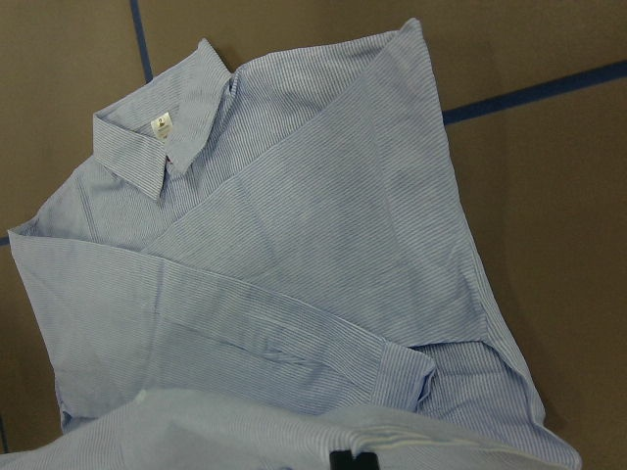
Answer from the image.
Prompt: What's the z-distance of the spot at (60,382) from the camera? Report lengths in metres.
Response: ~0.55m.

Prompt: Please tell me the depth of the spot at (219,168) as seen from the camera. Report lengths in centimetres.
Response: ~42cm.

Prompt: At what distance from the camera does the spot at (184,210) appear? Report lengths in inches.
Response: ~17in.

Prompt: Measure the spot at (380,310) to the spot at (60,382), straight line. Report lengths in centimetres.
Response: ~43cm.

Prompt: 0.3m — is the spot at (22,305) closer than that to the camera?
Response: No.

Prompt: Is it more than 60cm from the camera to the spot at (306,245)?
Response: No.

